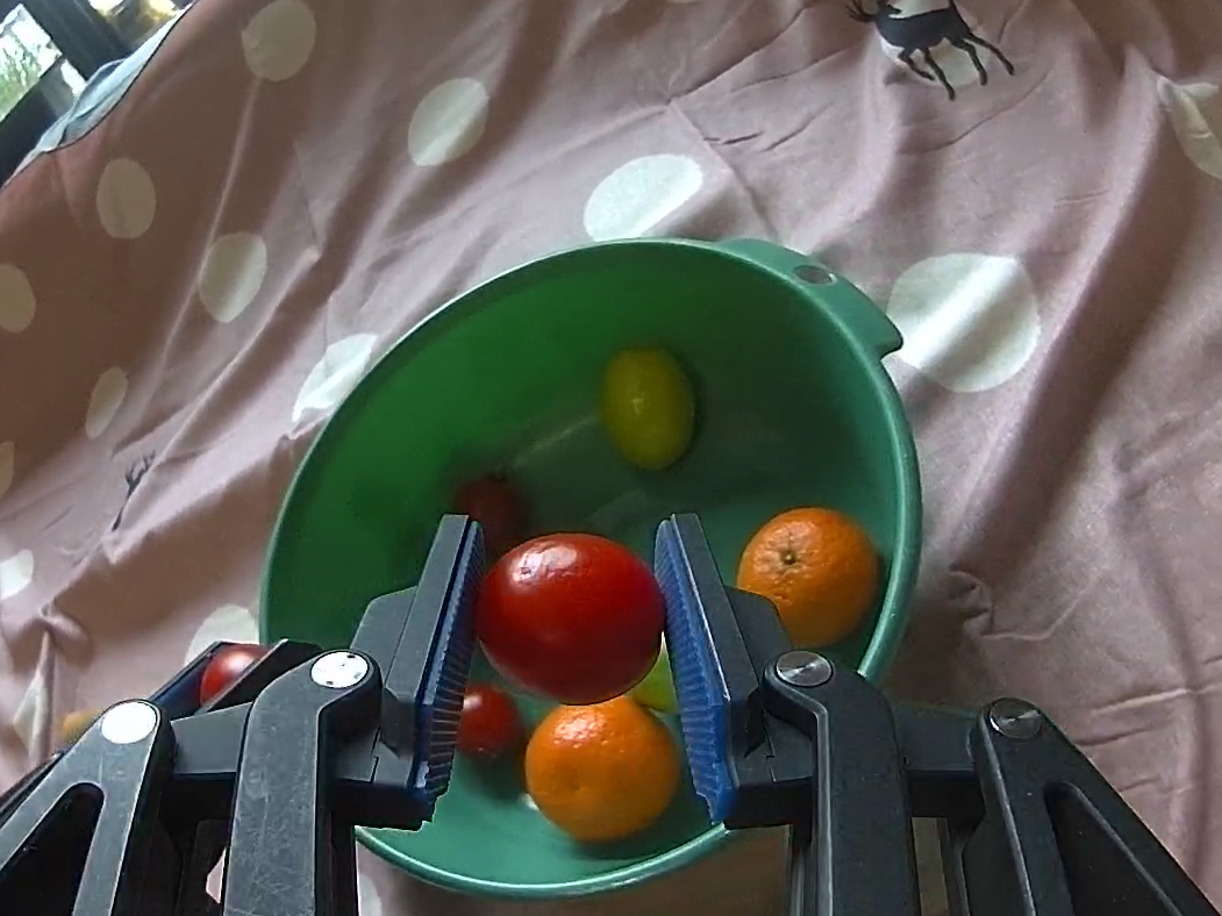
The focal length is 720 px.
With the gripper opened to 22 mm, will the green fruit at <643, 385> fit between the fingers? True or false?
Answer: False
closer to camera: the red tomato at <572, 610> or the green fruit at <643, 385>?
Answer: The red tomato
